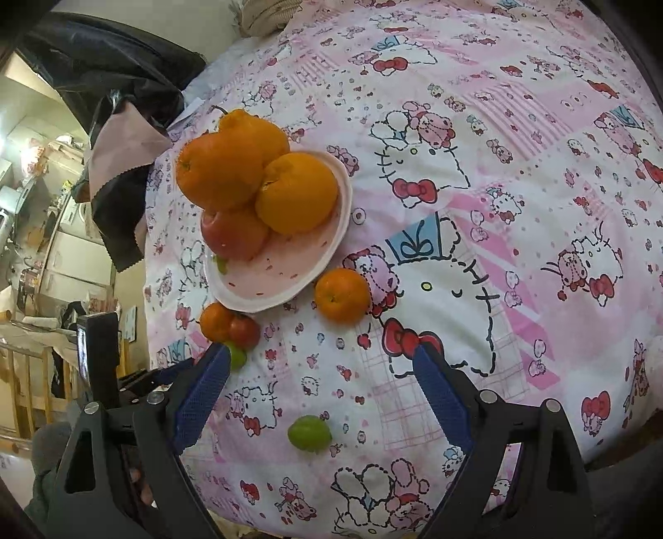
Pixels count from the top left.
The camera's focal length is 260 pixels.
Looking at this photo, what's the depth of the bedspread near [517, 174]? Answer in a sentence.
That's 15.8 cm.

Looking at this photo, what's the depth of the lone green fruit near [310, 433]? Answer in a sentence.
That's 17.5 cm.

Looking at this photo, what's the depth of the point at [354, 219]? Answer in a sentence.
That's 23.7 cm.

